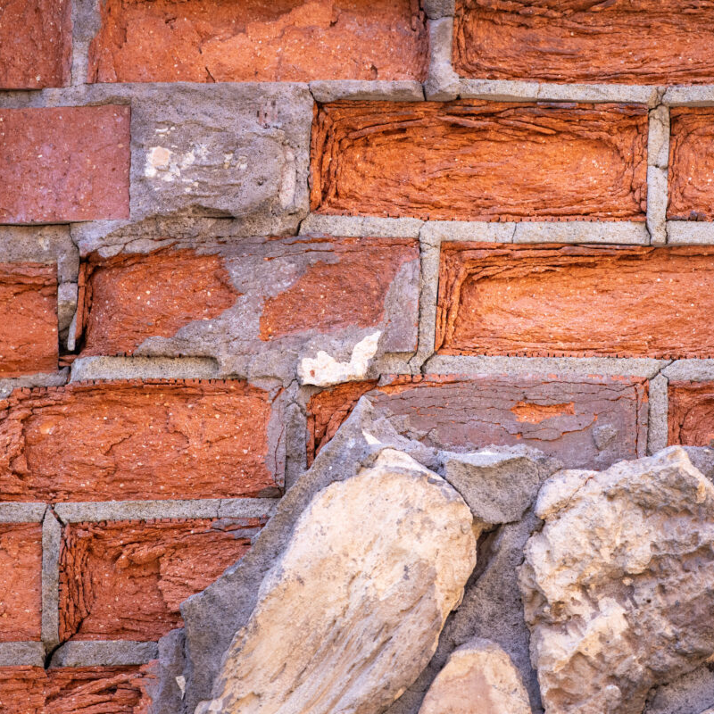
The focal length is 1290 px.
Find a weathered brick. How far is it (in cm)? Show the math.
Pixel: (503, 413)
Opposite edges: (311, 403), (644, 419)
Span in the image = sqrt((644 - 311)**2 + (419 - 403)**2) = 333 px
Real span ~ 23.5 cm
Depth = focal length * real span / span in the image = 1290 * 23.5 / 333 = 91.0 cm
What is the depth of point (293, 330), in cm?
91.1
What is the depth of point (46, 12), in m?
0.929
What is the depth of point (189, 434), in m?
0.910
